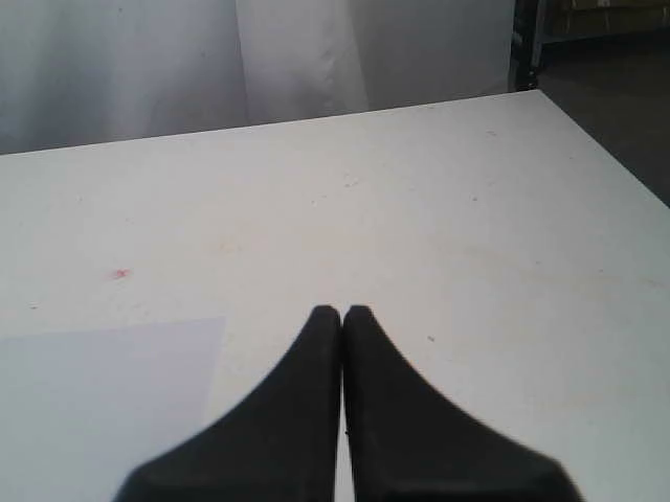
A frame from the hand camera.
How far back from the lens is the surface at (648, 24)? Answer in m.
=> 2.693
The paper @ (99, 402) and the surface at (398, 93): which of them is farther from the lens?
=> surface at (398, 93)
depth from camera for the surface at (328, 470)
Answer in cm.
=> 6.1
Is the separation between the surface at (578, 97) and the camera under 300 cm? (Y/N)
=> Y
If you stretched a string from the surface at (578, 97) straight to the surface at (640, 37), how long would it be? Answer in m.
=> 0.808
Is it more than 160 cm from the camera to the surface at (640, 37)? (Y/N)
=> Y
